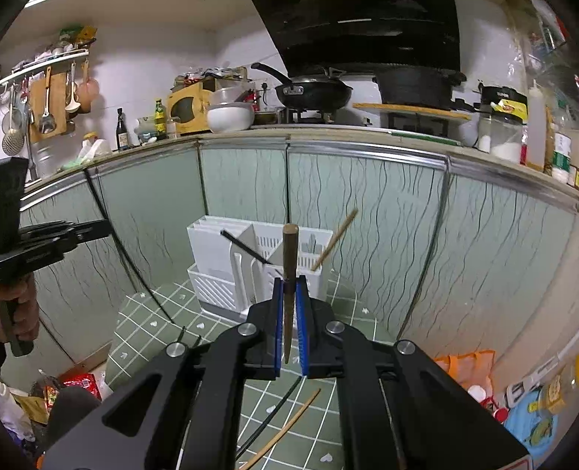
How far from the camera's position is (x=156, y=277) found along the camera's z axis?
854 mm

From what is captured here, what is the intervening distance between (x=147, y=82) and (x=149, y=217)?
932mm

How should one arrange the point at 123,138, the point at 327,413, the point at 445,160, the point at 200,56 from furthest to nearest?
the point at 200,56 > the point at 123,138 > the point at 445,160 > the point at 327,413

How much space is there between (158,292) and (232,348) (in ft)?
1.680

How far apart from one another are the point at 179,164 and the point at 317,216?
59.5 centimetres

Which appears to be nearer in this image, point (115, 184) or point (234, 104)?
point (115, 184)

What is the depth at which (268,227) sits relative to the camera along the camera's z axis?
1.248 feet

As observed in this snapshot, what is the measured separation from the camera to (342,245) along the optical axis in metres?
0.673

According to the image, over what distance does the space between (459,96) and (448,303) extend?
88.4cm

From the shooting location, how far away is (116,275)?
68.5 cm

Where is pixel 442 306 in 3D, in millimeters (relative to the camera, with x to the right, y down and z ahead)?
(442, 207, 530)

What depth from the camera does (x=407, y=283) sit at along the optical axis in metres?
0.590

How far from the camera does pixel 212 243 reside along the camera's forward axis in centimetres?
36.1

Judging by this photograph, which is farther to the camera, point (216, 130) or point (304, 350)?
point (216, 130)

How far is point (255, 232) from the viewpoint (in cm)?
39.1

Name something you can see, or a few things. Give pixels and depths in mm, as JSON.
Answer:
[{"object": "white slotted plastic utensil rack", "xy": [229, 274], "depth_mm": 367}, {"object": "green tiled cloth", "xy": [169, 308], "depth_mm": 437}, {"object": "brown wooden chopstick", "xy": [289, 274], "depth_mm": 116}]

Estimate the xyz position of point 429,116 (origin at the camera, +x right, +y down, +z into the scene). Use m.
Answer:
(0.468, -0.390, 0.581)

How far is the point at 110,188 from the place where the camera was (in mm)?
602
